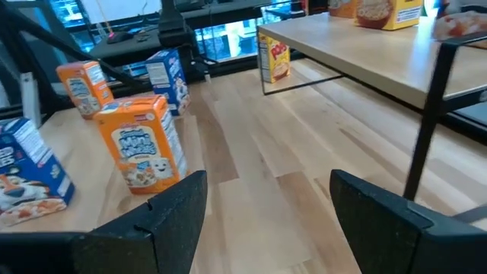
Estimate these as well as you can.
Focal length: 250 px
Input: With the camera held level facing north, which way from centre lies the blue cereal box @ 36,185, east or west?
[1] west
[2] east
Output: 1
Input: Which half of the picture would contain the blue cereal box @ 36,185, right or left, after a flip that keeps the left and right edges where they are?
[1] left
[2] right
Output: 1
